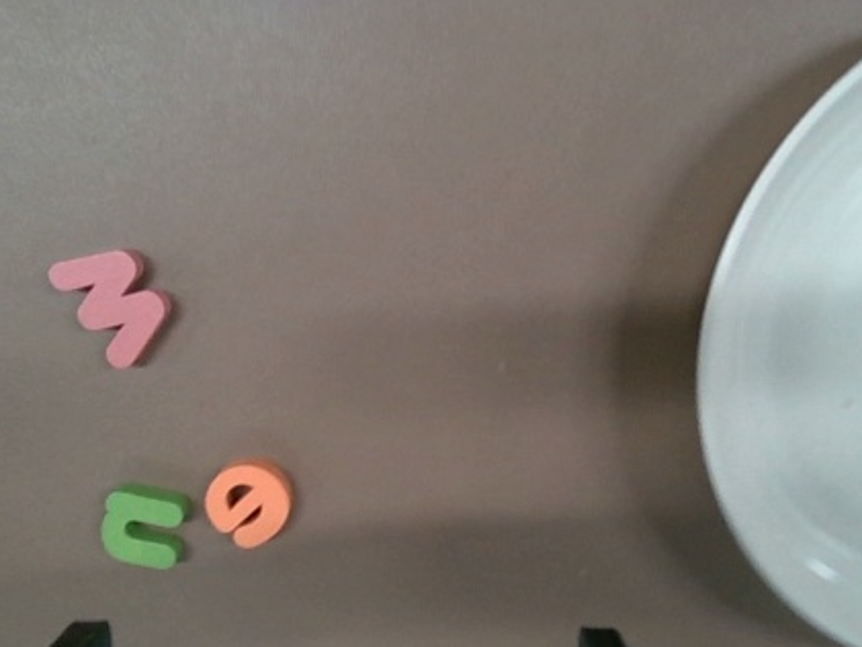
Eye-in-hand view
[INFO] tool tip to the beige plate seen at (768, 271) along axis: 6.9 centimetres
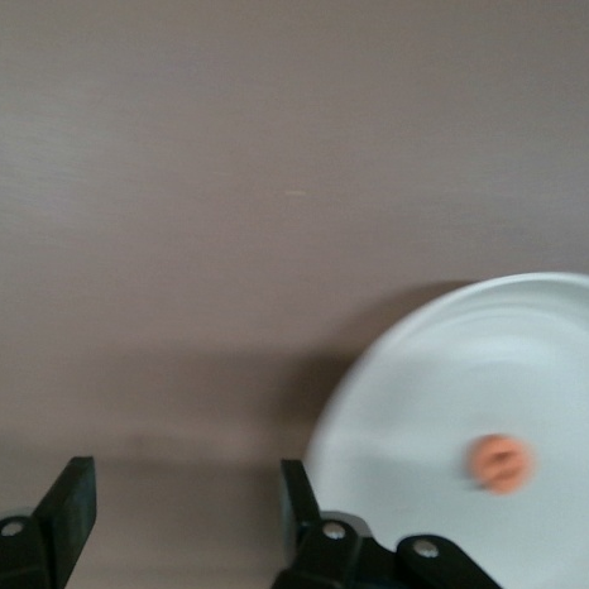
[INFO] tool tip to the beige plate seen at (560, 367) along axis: 6.4 centimetres
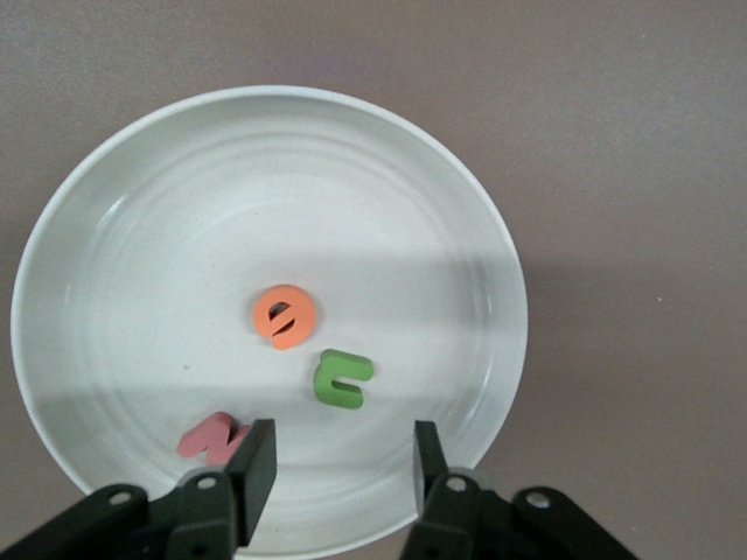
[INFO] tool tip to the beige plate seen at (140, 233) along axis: 2.4 centimetres
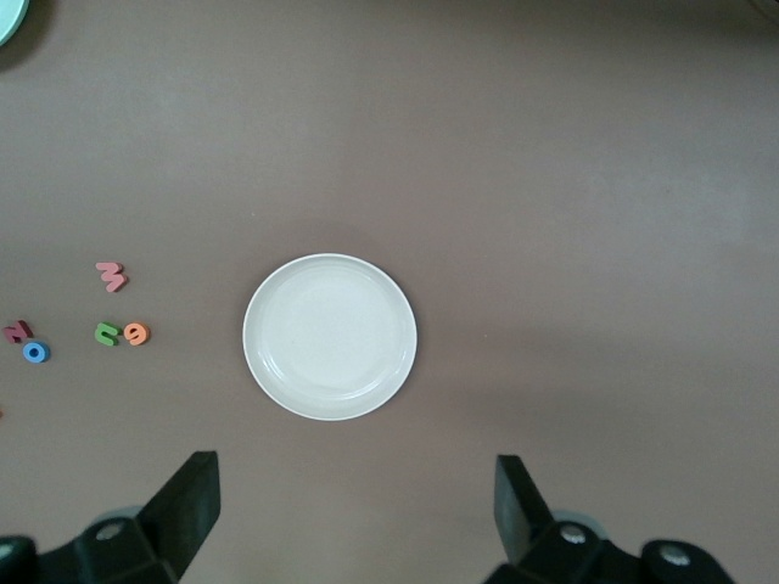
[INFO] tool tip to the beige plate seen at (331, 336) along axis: 39.6 centimetres
